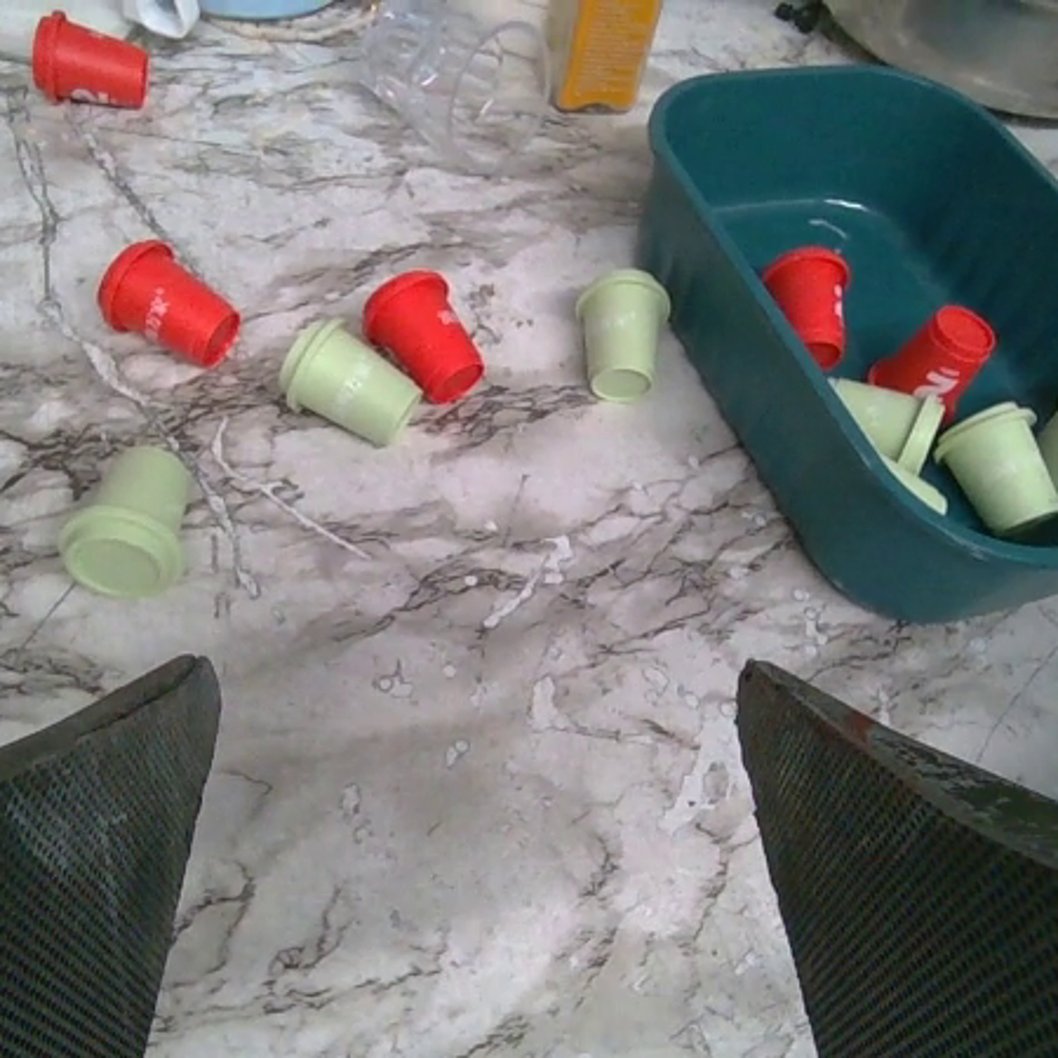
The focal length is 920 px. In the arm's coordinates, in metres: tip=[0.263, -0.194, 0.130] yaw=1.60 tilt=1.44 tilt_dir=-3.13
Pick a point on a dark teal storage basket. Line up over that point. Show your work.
Dark teal storage basket: at (868, 163)
Where the gripper would land: (394, 875)
Error right in the picture ≈ 0.201 m
Error up in the picture ≈ 0.320 m
Picture right, in the arm's axes = (cos(yaw), sin(yaw)) = (cos(1.60), sin(1.60)) = (-0.029, 1.000)
Picture up, in the arm's axes = (-sin(yaw), cos(yaw)) = (-1.000, -0.029)
Move = error right * picture right + error up * picture up = 0.201 * (-0.029, 1.000) + 0.320 * (-1.000, -0.029) = (-0.326, 0.192) m
New position = tip + move = (0.263, -0.194) + (-0.326, 0.192) = (-0.063, -0.002) m
Length of the move = sqrt((-0.326)^2 + 0.192^2) = 0.378 m
Lined up before the move (within 0.02 m)? 0.378 >= 0.02, so no
